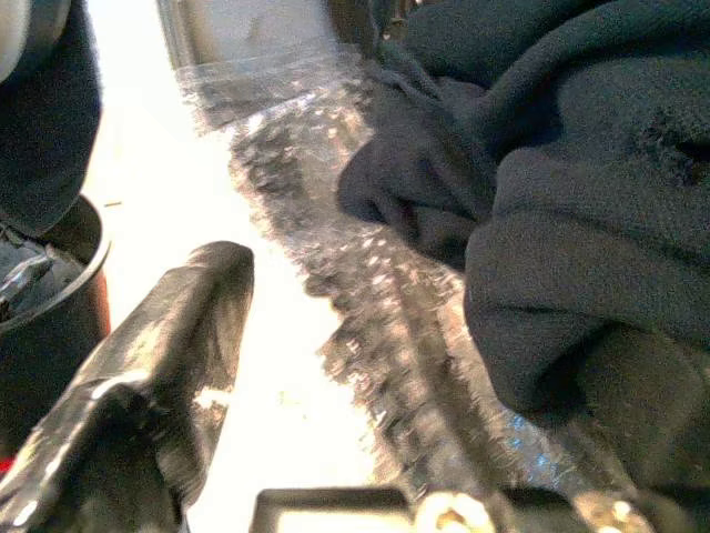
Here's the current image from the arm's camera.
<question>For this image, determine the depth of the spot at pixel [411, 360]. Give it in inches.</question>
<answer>I'd say 5.6 in.</answer>
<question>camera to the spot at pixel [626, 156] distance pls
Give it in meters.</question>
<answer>0.067 m or so.</answer>
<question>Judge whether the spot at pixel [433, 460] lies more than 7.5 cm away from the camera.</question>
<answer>yes</answer>
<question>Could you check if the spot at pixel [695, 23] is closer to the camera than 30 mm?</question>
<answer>no</answer>
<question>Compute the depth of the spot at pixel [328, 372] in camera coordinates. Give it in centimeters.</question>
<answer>I'd estimate 13.1 cm.</answer>
